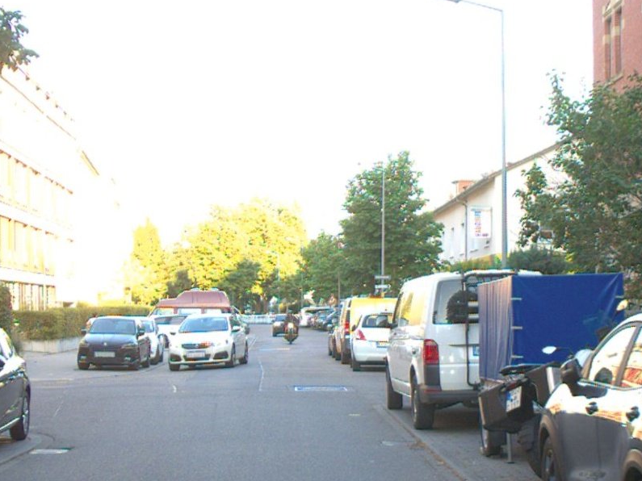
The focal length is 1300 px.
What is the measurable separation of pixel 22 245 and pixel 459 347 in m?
65.3

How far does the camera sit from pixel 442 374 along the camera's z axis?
1666 centimetres

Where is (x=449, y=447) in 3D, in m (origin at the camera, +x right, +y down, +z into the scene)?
(1.50, 2.31, 15.18)

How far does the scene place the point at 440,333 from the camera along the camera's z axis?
16.7 metres

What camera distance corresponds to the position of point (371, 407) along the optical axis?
70.1 ft

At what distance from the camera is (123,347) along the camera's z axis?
36.5 metres

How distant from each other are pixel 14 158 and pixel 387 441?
210 ft

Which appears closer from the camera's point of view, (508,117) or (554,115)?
(554,115)

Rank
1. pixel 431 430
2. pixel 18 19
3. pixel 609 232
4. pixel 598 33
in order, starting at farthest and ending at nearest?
pixel 598 33
pixel 609 232
pixel 431 430
pixel 18 19

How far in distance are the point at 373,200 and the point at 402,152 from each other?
3.27 m

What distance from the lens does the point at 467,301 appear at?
656 inches

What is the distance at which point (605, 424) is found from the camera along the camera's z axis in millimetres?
7942

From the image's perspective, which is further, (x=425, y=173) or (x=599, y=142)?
(x=425, y=173)

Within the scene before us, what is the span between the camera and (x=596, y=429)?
799 cm

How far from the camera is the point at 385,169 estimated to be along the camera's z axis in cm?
6920

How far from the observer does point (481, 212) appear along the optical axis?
6673cm

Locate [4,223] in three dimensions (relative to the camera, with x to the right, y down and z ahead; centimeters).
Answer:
(-1794, -93, 7380)

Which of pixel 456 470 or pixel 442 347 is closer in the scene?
pixel 456 470

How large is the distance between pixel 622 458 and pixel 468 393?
8.77 m

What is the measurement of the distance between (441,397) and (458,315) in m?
1.03

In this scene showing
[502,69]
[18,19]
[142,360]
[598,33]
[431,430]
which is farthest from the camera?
[598,33]

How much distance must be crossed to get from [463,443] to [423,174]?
54.7 metres

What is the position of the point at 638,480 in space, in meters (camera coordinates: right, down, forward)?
(1.73, 1.25, 7.11)
